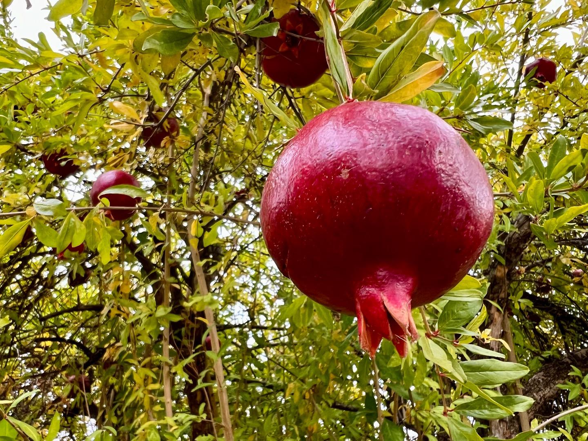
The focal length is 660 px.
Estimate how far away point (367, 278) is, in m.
0.240
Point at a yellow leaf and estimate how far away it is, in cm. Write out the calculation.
Pixel: (416, 82)
Endpoints: (381, 100), (442, 65)
Size in pixels = √((442 - 381)² + (100 - 65)²) = 70 px
Physical size ≈ 2.9 cm
Distance from the camera = focal length · physical size / size in pixels = 660 · 2.9 / 70 = 27.3 cm
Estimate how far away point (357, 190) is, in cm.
23.3
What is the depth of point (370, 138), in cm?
23.9
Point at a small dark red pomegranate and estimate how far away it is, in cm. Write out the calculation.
Pixel: (377, 214)
Endpoints: (370, 353), (383, 103)
Size in pixels = √((383 - 370)² + (353 - 103)²) = 250 px
Physical size ≈ 9.1 cm
Distance from the camera = focal length · physical size / size in pixels = 660 · 9.1 / 250 = 24.0 cm
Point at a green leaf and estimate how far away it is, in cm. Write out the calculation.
Pixel: (402, 54)
Endpoints: (374, 89), (436, 11)
Size in pixels = √((436 - 374)² + (89 - 11)²) = 100 px
Physical size ≈ 4.1 cm
Distance from the camera = focal length · physical size / size in pixels = 660 · 4.1 / 100 = 27.1 cm
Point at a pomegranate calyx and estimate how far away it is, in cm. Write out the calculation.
Pixel: (386, 311)
Endpoints: (374, 355), (384, 268)
Size in pixels = √((384 - 374)² + (355 - 268)²) = 88 px
Physical size ≈ 3.1 cm
Distance from the camera = focal length · physical size / size in pixels = 660 · 3.1 / 88 = 23.2 cm
